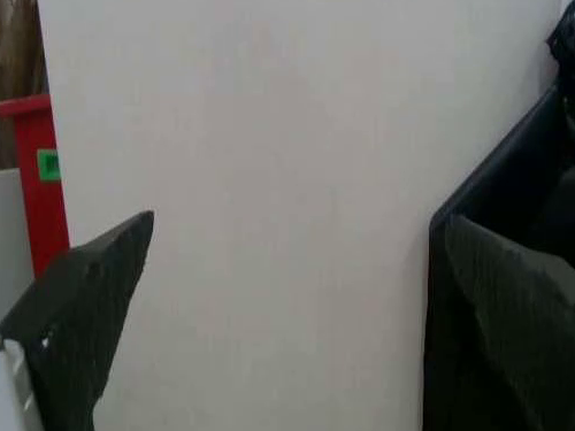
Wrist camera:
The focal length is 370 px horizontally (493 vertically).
From where this photo was taken, how far away is the spot at (510, 12) in m? Answer in a sentence.
Answer:
The spot at (510, 12) has a depth from the camera of 0.406 meters.
Please tell me the depth of the spot at (399, 338) as seen from the camera. [m] Answer in a sentence.
Answer:
From the lens, the spot at (399, 338) is about 0.467 meters away.
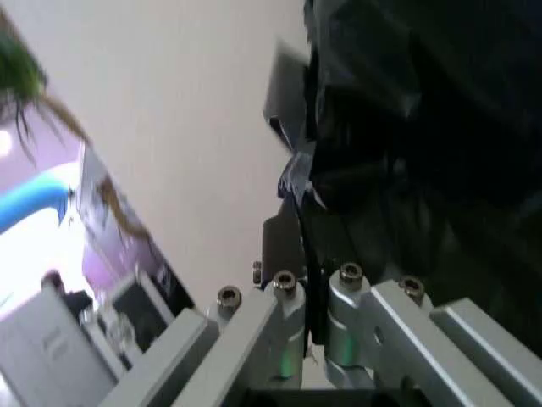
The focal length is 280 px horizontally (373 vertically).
From where this photo was taken, how far away is the spot at (278, 164) in m? Answer in a sentence.
Answer:
The spot at (278, 164) has a depth from the camera of 0.402 meters.
